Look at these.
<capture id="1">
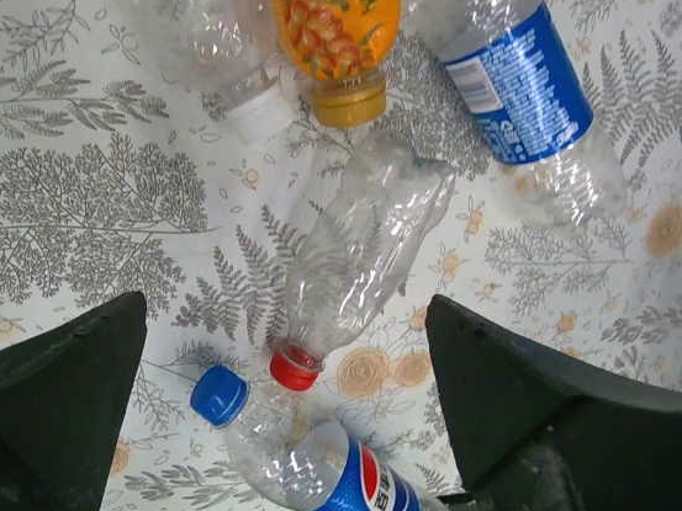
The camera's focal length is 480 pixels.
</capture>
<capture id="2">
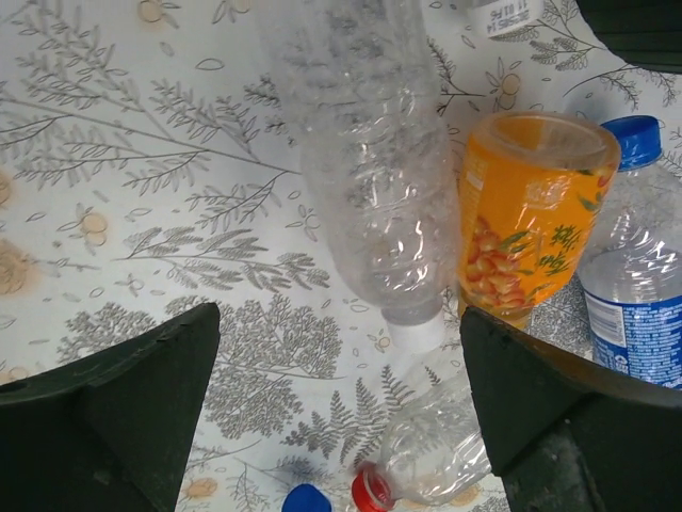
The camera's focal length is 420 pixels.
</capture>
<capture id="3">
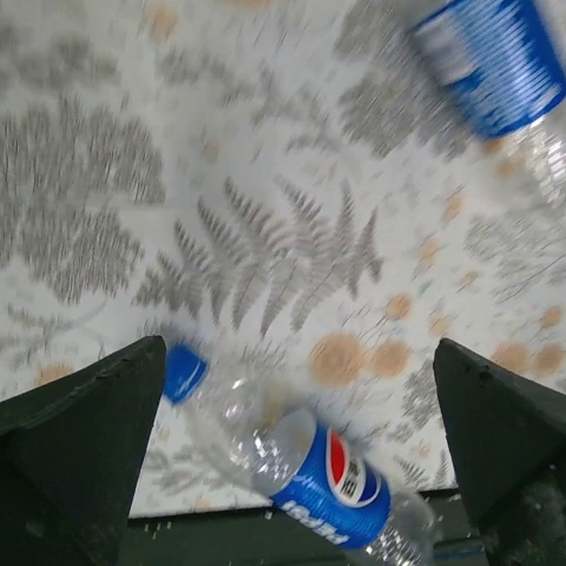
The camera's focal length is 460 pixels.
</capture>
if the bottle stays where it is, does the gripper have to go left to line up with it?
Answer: yes
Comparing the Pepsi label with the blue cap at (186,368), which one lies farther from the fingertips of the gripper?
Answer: the Pepsi label
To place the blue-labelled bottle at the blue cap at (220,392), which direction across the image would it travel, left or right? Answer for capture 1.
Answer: left
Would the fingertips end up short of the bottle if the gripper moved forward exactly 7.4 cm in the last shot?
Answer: no
